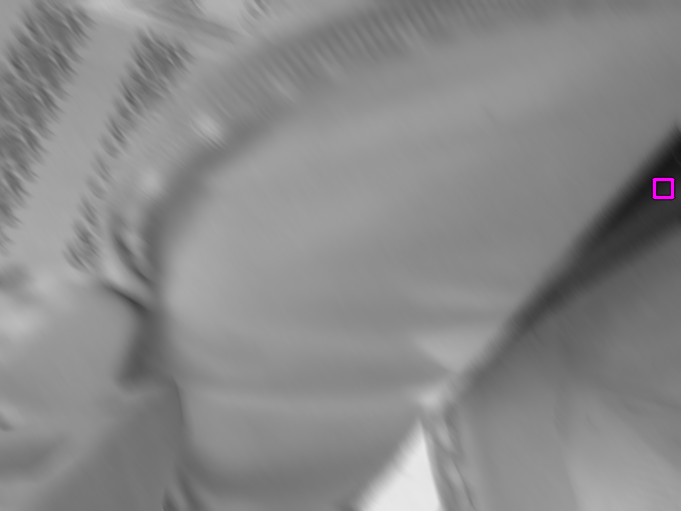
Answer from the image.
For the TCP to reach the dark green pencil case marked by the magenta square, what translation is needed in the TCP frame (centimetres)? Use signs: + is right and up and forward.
(+11.3, +0.4, +10.3)
